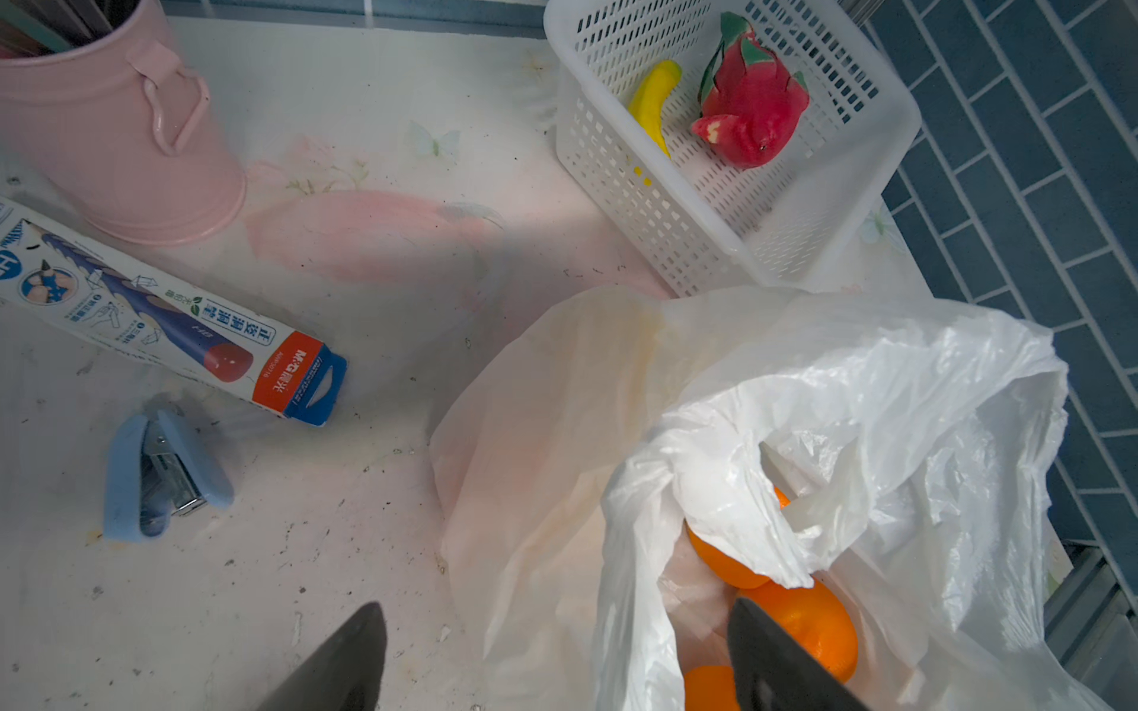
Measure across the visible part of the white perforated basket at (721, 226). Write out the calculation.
Physical span ~ 33.2 cm
Edge pixels: (556, 147), (907, 147)
Span in the image = 907 - 556 = 351 px
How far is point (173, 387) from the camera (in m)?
0.238
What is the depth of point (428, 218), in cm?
32.1
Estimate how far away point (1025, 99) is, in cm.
45.7
